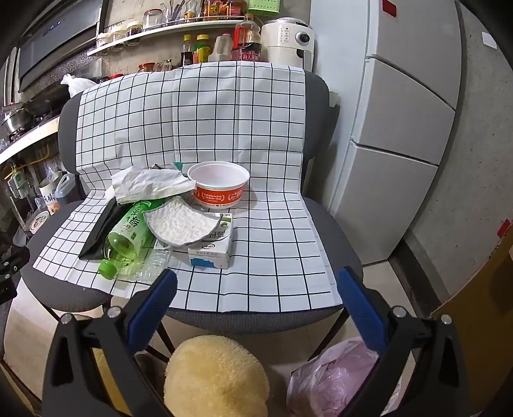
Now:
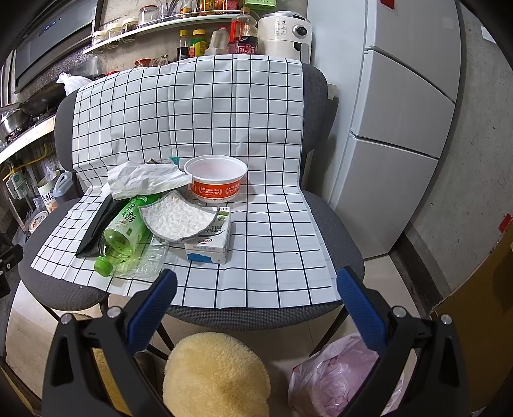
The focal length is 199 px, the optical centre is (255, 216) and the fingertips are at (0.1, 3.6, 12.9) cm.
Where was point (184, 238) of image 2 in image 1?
[187, 243]
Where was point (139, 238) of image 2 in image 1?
[143, 242]
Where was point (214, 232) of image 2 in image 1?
[217, 238]
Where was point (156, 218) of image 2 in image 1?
[159, 223]
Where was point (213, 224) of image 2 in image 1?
[216, 230]
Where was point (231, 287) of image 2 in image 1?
[233, 292]
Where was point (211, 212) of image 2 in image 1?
[214, 218]
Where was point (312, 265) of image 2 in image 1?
[311, 270]
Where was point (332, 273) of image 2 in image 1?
[332, 279]
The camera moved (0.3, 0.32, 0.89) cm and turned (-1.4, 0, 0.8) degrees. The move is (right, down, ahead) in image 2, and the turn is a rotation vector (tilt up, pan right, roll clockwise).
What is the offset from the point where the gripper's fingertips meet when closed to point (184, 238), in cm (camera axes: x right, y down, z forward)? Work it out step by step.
In image 1: (187, 243)
Lens distortion: small
Corrected for the turn = (187, 243) rotated by (1.4, 0, -0.8) degrees = (188, 239)
Parallax in x = 188 - 184 = 4 px, too small to triangulate
Estimated depth ≈ 28.5 cm
Right of the camera ≈ -10.8 cm
Down from the camera ≈ 3.2 cm
Offset = (right, down, depth) - fingertips = (-10.8, 3.2, 28.5) - (0.1, 3.6, 12.9) = (-10.9, -0.4, 15.6) cm
Would the fingertips close on that exact spot? no
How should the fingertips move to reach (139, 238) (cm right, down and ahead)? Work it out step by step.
In image 1: (143, 242)
Lens distortion: too large to triangulate
Estimated depth ≈ 30.2 cm
Right of the camera ≈ -20.2 cm
Down from the camera ≈ 3.8 cm
Offset = (right, down, depth) - fingertips = (-20.2, 3.8, 30.2) - (0.1, 3.6, 12.9) = (-20.3, 0.2, 17.3) cm
Would the fingertips close on that exact spot? no
